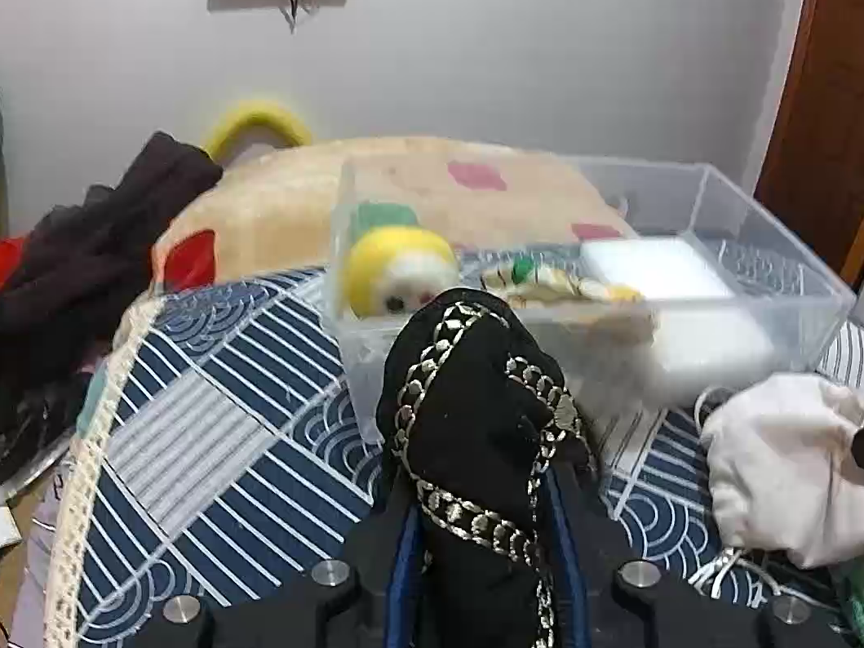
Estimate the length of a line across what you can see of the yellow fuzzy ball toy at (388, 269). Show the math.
Actual span ≈ 4.7 cm
Edges: (343, 274), (457, 264)
Span in pixels = √((457 − 343)² + (274 − 264)²) = 114 px
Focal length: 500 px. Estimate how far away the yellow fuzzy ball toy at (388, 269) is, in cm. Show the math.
Depth = focal length × actual span / span in pixels = 500 × 4.7 / 114 = 20.6 cm
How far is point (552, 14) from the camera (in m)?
1.389
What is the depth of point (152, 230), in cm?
59.0
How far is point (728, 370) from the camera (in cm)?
23.6
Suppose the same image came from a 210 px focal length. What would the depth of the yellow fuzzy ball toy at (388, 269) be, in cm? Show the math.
Depth = focal length × actual span / span in pixels = 210 × 4.7 / 114 = 8.7 cm
